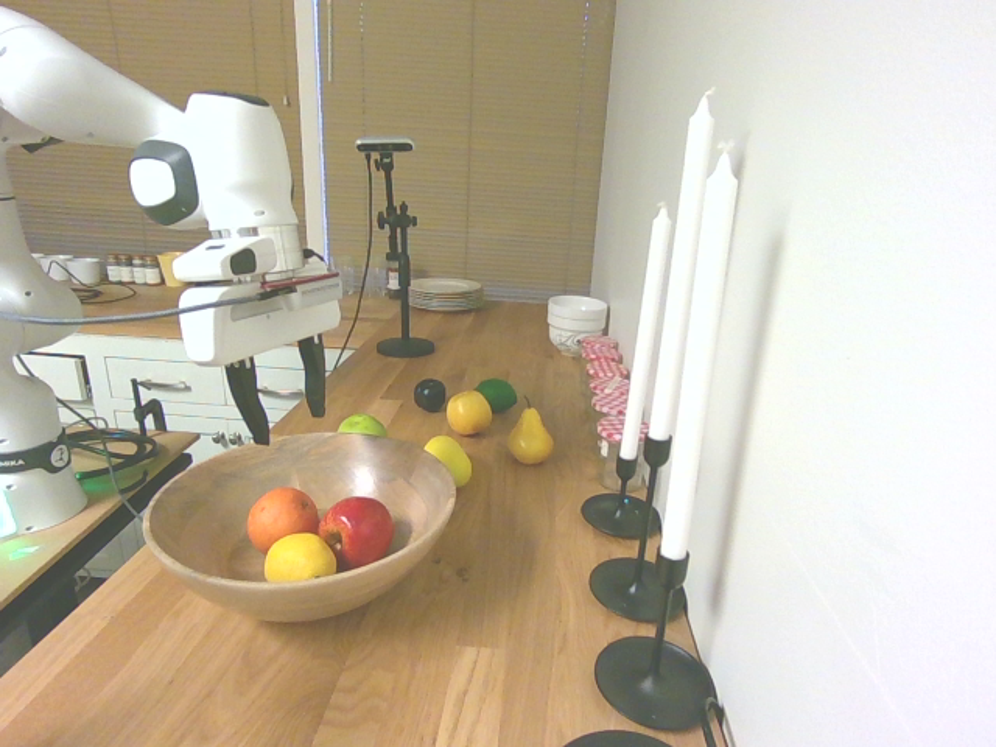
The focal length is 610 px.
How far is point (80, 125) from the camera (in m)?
0.699
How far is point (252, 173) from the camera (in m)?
0.579
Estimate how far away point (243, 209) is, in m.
0.586
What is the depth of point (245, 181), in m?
0.578
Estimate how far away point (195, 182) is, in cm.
59.2
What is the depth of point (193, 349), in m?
0.568
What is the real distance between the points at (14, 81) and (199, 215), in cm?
27.8
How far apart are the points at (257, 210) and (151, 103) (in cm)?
28.0
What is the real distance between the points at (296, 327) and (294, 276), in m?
0.055
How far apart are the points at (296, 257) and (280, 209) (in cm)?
4.9
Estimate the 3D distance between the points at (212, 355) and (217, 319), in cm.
3.4
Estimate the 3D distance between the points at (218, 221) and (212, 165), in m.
0.052
